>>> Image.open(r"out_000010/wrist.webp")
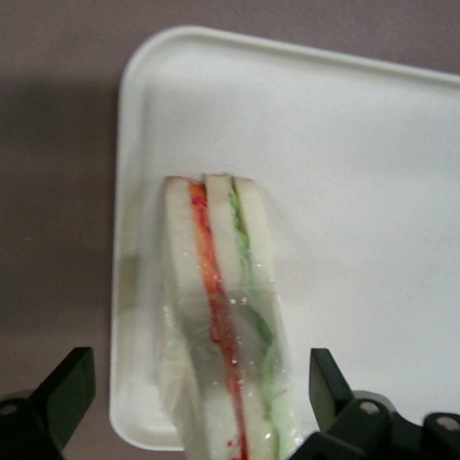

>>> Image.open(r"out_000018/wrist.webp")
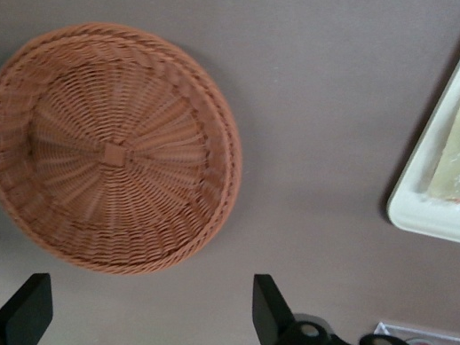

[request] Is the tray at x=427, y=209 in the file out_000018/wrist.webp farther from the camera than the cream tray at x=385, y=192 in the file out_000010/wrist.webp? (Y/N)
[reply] Y
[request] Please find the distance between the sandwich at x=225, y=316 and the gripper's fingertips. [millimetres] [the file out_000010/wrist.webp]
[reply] 19
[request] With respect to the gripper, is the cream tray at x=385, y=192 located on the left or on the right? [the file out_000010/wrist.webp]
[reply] right
